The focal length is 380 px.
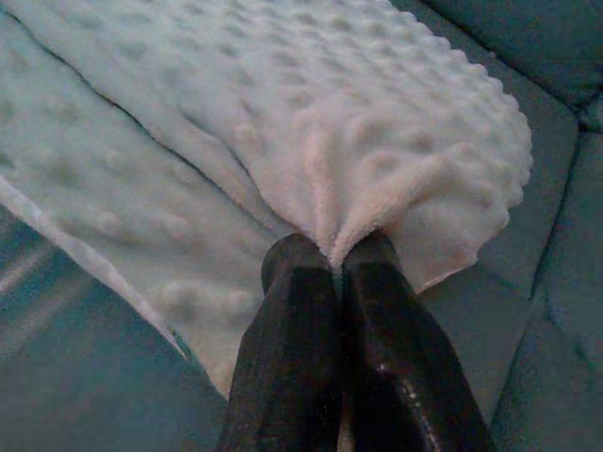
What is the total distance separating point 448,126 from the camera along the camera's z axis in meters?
0.14

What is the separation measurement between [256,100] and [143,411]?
0.10 metres

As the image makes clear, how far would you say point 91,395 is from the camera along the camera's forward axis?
0.379ft

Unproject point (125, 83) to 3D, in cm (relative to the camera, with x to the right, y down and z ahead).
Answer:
(-5.4, -4.2, 11.6)

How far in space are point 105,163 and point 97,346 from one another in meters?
0.06

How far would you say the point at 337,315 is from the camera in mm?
66

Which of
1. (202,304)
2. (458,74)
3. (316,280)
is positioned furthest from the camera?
(458,74)

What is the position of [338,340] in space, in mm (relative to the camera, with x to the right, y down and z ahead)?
(6, 19, 62)

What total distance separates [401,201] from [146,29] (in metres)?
0.10

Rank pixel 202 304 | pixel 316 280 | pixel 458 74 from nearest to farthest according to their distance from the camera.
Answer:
pixel 316 280 → pixel 202 304 → pixel 458 74

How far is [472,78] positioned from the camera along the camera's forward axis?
0.562ft

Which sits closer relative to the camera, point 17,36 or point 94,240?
point 94,240

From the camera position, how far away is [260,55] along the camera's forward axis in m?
0.14

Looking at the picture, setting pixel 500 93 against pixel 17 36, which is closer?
pixel 17 36

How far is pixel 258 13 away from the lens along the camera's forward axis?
158 mm

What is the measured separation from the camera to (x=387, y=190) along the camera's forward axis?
9.4 cm

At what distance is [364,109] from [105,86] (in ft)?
0.26

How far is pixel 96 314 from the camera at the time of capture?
11.6 centimetres

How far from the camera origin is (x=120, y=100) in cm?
11.4

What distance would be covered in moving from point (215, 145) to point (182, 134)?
0.01 metres

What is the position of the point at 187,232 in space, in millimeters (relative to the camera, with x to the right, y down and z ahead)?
(-30, 3, 100)

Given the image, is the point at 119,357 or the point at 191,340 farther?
the point at 119,357

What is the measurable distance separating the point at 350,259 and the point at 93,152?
0.07 m
